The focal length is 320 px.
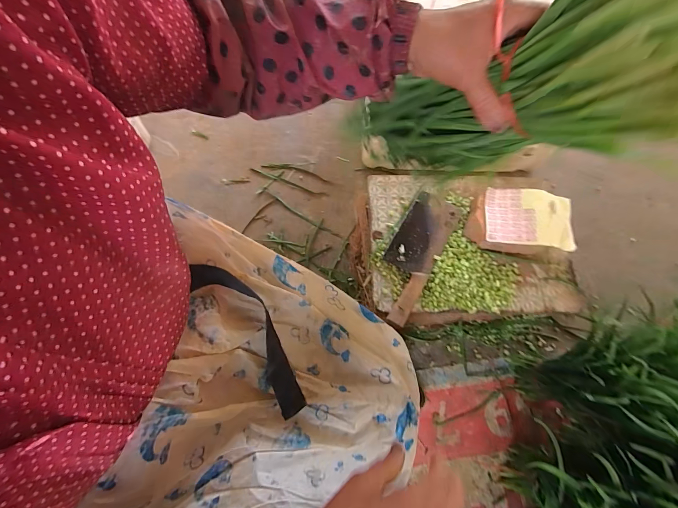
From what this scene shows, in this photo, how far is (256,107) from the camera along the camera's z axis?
0.322 metres

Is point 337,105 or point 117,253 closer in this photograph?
point 117,253

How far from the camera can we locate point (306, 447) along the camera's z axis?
1.267 ft

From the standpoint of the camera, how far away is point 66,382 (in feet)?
0.561

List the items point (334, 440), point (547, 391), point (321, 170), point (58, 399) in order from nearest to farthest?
point (58, 399) → point (334, 440) → point (547, 391) → point (321, 170)

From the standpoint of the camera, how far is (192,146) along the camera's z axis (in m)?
1.073

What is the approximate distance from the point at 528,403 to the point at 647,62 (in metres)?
0.890

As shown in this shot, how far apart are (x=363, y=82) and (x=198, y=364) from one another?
0.308 meters

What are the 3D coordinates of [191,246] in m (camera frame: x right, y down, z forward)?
(-0.150, -0.008, 0.325)

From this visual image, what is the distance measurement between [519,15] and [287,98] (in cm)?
21.0

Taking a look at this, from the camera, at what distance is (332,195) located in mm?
1032

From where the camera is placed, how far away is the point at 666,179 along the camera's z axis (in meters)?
1.122

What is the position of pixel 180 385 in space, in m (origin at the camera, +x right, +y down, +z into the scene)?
(-0.142, 0.117, 0.285)

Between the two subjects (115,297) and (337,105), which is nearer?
(115,297)

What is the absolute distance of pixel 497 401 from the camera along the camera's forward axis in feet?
2.724

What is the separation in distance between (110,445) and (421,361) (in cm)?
77.1

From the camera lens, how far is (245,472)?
0.379 metres

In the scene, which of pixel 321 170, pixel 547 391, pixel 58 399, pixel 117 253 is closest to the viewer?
pixel 58 399

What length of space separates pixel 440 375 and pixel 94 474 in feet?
2.602

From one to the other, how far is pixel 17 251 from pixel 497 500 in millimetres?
985

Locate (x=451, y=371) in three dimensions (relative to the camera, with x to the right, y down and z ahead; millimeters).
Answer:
(304, 317, 861)

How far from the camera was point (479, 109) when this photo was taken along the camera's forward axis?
0.875ft

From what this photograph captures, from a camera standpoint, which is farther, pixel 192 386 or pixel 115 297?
pixel 192 386
